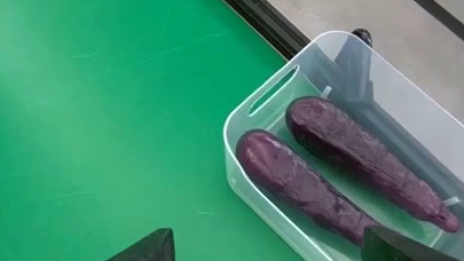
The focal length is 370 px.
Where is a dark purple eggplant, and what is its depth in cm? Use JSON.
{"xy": [325, 131], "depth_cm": 29.9}
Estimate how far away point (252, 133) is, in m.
0.290
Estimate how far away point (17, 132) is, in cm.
31.6
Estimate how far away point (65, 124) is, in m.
0.323
